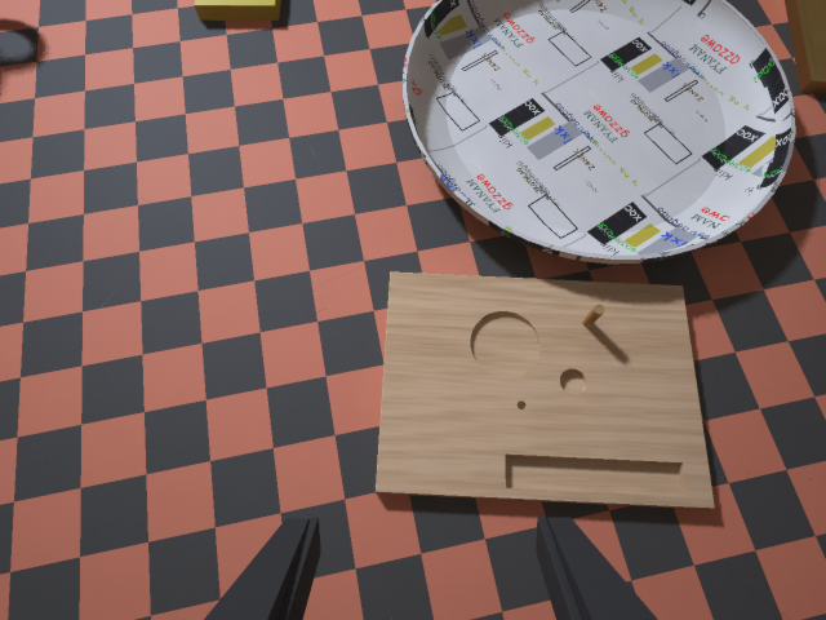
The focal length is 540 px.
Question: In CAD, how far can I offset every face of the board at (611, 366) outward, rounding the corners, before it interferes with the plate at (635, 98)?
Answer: 0.5 in

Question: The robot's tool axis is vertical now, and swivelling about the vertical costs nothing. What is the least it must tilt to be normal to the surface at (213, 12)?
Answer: 88 degrees

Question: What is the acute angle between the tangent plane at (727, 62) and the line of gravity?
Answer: 61 degrees

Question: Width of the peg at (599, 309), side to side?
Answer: 0.2 in

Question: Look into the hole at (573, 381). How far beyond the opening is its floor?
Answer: 0.2 in

